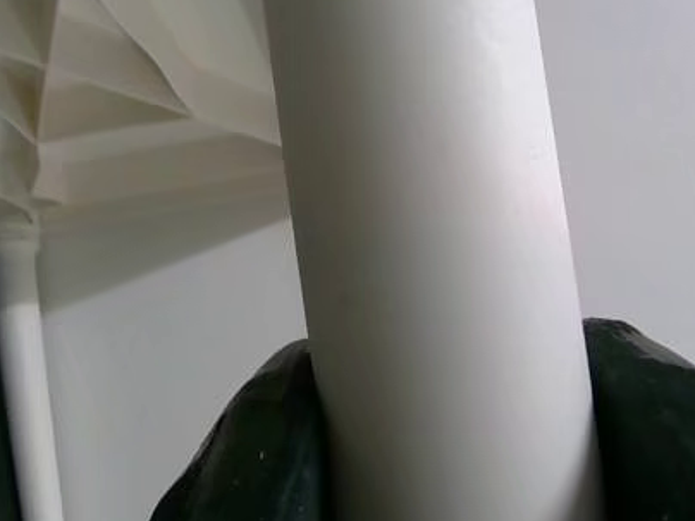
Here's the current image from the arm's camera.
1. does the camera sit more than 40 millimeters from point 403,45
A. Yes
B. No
A
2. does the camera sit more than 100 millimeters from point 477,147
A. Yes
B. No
B
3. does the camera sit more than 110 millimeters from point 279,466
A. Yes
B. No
B
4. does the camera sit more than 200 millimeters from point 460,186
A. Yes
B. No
B
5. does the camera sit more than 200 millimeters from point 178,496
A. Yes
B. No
B
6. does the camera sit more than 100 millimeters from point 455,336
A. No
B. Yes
A
